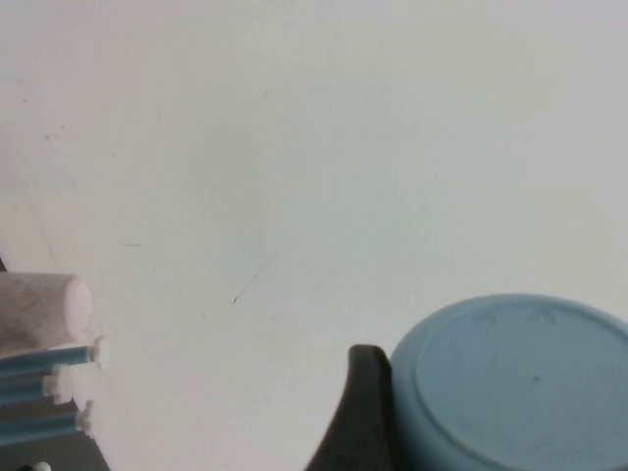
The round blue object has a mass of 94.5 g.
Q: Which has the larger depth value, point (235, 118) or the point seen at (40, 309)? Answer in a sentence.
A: Of the two, point (235, 118) and the point seen at (40, 309), the farther is point (235, 118).
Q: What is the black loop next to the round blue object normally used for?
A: Carrying or holding it
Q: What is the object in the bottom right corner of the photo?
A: It looks like the lid of a bottle or flask, with a black loop attached.
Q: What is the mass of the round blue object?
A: The round blue object has a mass of 94.5 g.
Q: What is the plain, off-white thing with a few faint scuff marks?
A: A smooth, flat surface
